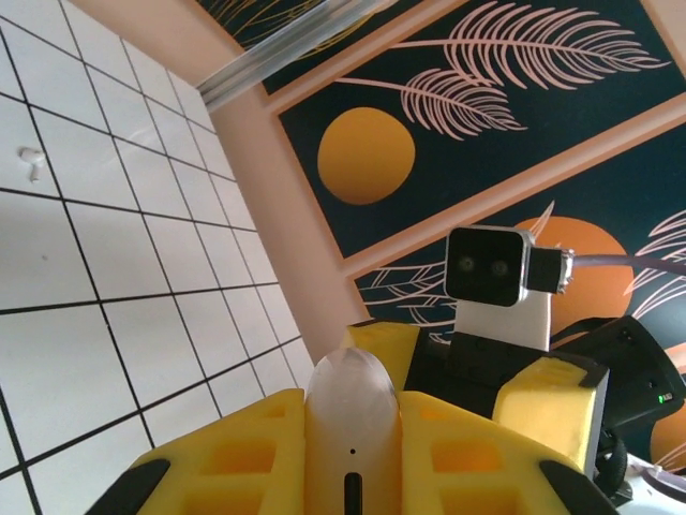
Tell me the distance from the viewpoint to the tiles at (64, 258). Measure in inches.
The depth is 13.9 in.

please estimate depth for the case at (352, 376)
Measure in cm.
8.2 cm, roughly.

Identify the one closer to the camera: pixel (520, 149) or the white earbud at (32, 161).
The closer one is the white earbud at (32, 161).

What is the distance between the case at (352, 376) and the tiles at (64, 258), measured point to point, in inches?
Roughly 14.1 in in a straight line.

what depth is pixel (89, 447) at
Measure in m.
Pixel (89, 447) sits about 0.300 m away.

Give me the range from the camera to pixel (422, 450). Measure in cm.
6.5 cm from the camera.

